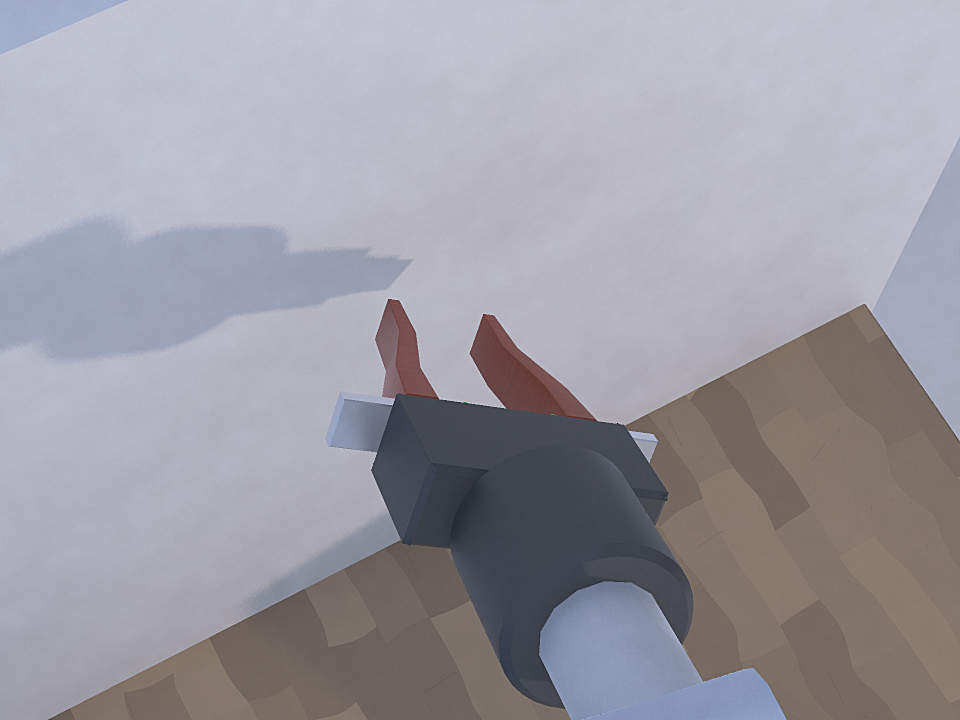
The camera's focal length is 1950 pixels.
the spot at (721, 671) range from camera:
1078 millimetres.
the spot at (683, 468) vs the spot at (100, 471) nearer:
The spot at (100, 471).
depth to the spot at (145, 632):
1016 millimetres.
